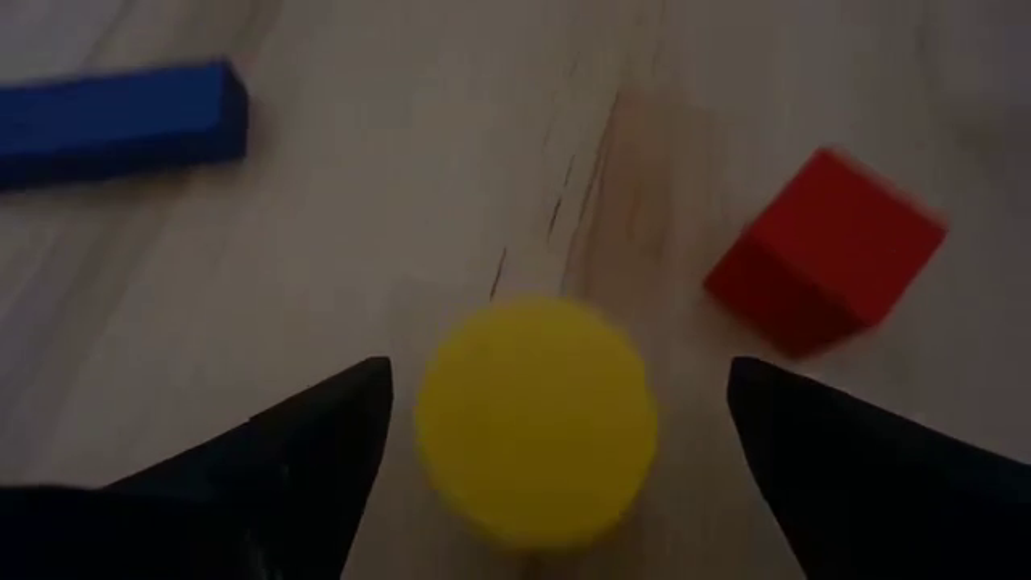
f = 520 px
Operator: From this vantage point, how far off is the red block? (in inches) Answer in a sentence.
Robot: The red block appears at a camera distance of 3.9 in.
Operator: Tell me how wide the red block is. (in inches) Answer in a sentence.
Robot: The real-world width of the red block is close to 1.1 in.
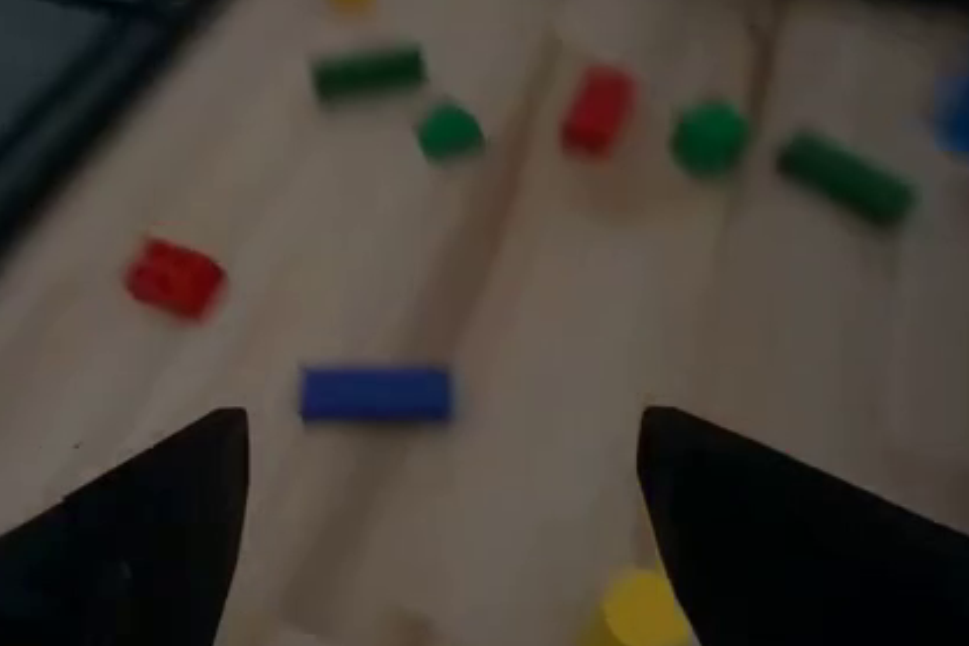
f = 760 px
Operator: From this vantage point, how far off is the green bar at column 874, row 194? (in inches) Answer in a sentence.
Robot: The green bar at column 874, row 194 appears at a camera distance of 16.4 in.
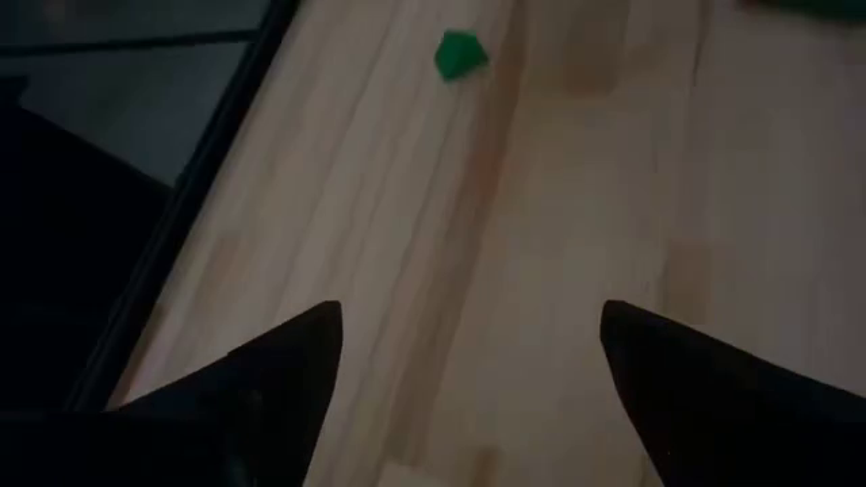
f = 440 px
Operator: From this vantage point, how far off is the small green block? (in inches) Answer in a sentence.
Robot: The small green block appears at a camera distance of 13.8 in.
